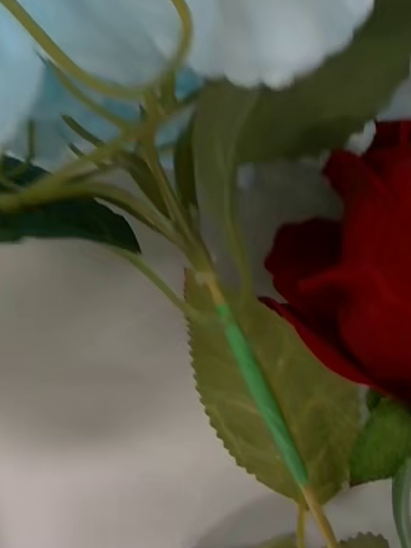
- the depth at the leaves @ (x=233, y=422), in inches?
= 7.1
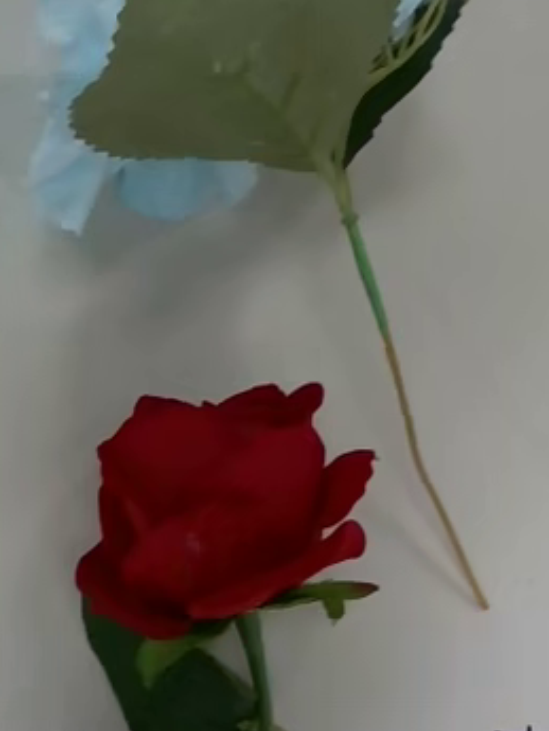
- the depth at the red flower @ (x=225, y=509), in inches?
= 8.8
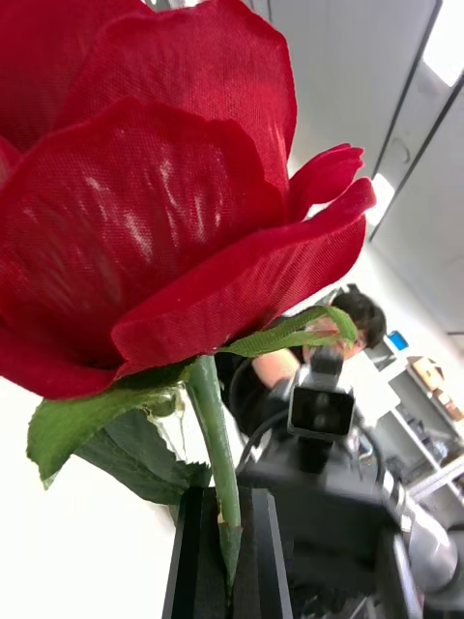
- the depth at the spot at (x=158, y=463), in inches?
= 3.8
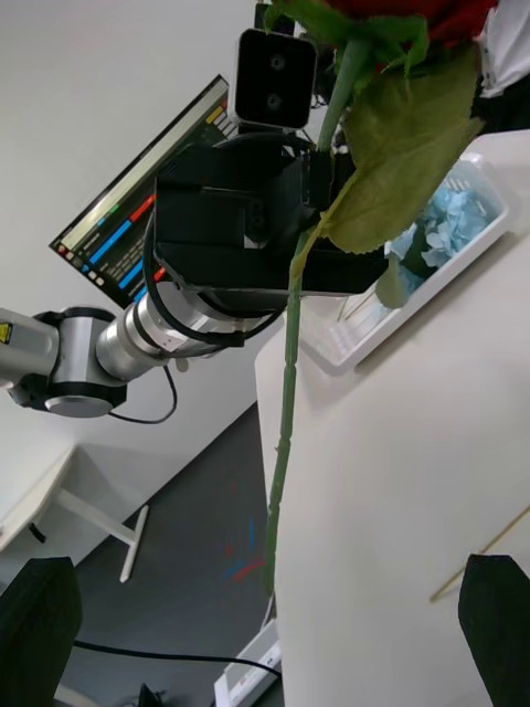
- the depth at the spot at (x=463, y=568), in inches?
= 14.2
